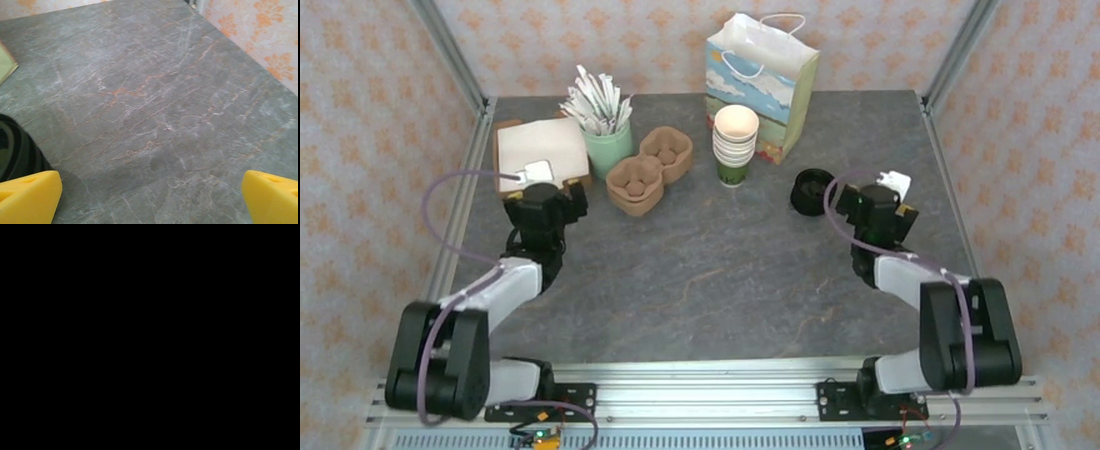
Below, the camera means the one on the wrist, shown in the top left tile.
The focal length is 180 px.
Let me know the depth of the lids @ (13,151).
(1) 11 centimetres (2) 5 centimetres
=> 1
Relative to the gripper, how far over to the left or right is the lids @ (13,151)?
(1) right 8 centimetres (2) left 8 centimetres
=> 2
